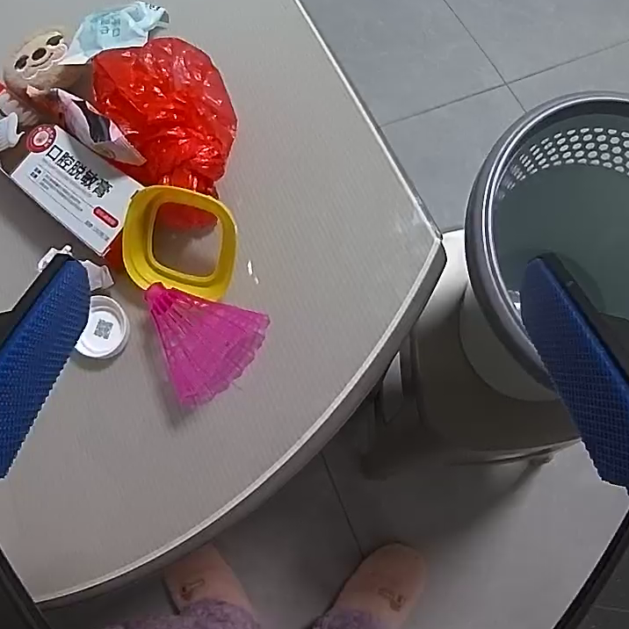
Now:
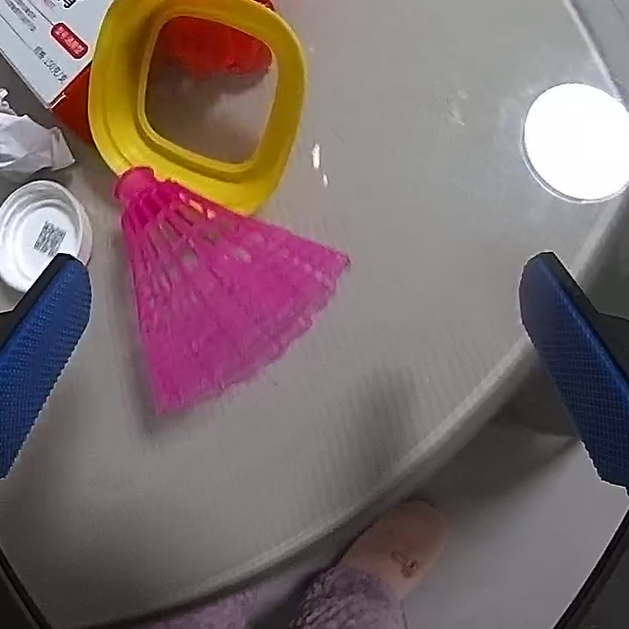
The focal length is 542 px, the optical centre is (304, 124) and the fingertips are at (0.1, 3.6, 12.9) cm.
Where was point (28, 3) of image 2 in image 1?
[73, 193]
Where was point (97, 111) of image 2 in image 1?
[127, 255]
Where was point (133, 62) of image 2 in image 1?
[144, 227]
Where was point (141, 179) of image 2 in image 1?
[158, 289]
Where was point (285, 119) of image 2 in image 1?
[228, 253]
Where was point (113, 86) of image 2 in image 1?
[134, 241]
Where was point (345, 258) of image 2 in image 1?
[267, 318]
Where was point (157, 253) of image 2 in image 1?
[170, 327]
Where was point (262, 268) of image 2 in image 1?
[225, 328]
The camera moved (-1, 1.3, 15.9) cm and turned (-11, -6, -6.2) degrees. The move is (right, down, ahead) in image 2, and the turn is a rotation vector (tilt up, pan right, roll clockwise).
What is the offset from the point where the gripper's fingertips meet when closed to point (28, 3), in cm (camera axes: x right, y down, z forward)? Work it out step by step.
Same point in image 1: (73, 193)
Lens distortion: significant, but it mostly cancels in the depth
Corrected for the turn = (73, 193) rotated by (11, 6, 6.2) degrees = (138, 67)
Parallax in x = 138 - 28 = 110 px
Pixels from centre = 138 - 304 = -166 px
Depth = (focal length * move right - pixels from centre * move ahead) / parallax = (542 * (-1) - (-166) * 15.9) / 110 = (-542 - (-2639.4)) / 110 = 2097.4 / 110 = 19.1 cm
Right of the camera: about -10.9 cm
Down from the camera: about -4.8 cm
Offset = (right, down, depth) - fingertips = (-10.9, -4.8, 19.1) - (0.1, 3.6, 12.9) = (-11.0, -8.4, 6.2) cm
Between the fingers? no
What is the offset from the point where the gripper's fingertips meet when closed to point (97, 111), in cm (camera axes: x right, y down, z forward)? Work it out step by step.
Same point in image 1: (127, 255)
Lens distortion: too large to triangulate
Depth by eye: about 17.1 cm
Right of the camera: about -6.9 cm
Down from the camera: about -0.4 cm
Offset = (right, down, depth) - fingertips = (-6.9, -0.4, 17.1) - (0.1, 3.6, 12.9) = (-7.0, -4.0, 4.2) cm
Between the fingers? no
